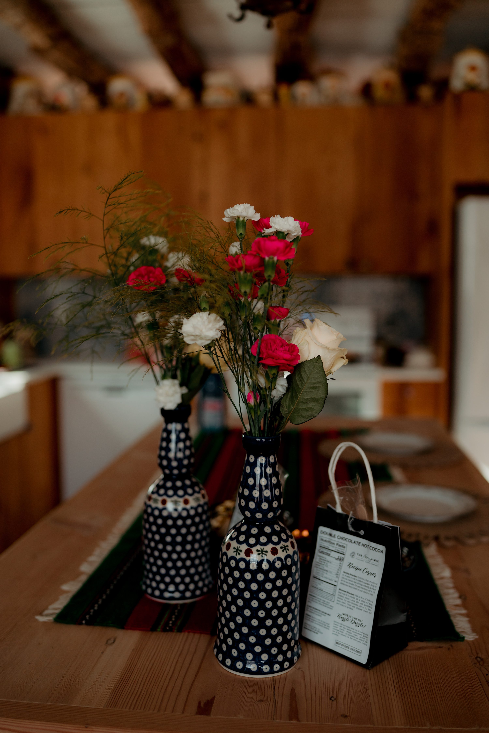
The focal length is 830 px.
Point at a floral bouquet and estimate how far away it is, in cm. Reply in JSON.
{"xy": [129, 290], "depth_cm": 117.9}
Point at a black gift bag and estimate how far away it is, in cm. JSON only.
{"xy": [353, 583], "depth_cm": 109.9}
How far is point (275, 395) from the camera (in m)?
1.086
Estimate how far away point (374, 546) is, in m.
1.083
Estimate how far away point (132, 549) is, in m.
1.393
